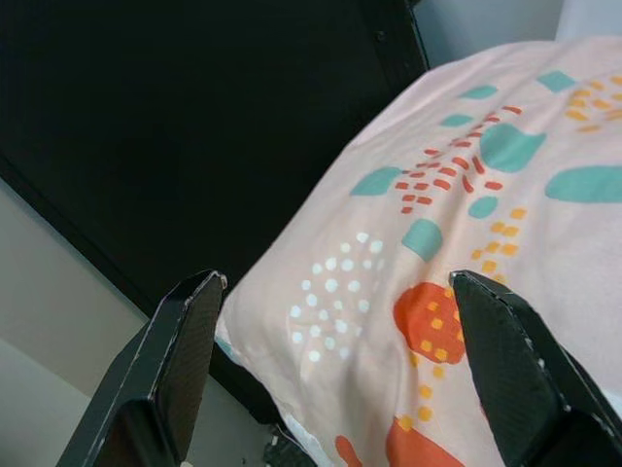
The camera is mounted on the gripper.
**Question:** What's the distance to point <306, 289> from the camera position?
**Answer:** 220 mm

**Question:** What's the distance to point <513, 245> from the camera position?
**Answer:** 177 mm

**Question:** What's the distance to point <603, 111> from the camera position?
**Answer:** 215 mm

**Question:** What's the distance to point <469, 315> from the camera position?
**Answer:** 103 mm

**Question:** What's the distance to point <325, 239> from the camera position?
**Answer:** 233 mm

